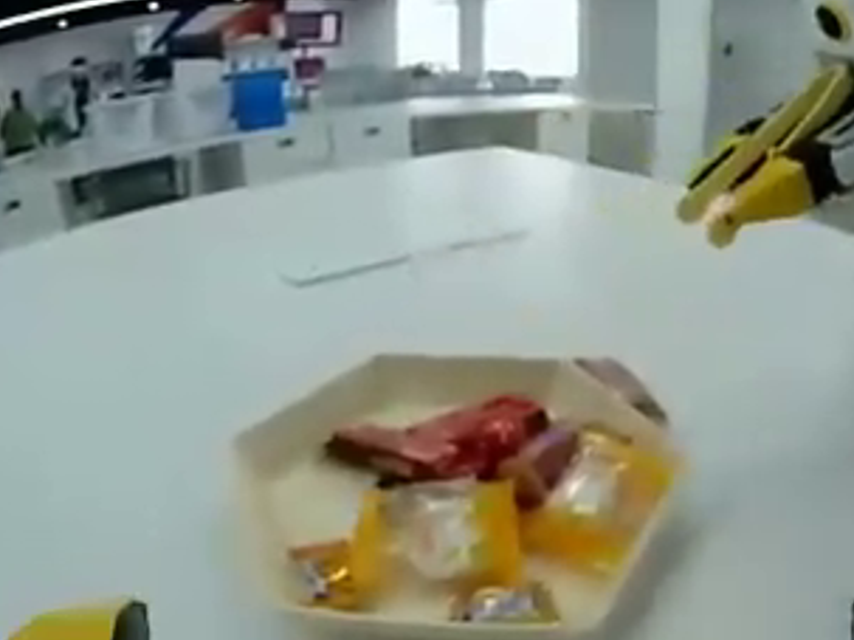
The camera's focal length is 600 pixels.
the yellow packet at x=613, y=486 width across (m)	0.043
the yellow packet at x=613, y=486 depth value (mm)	254
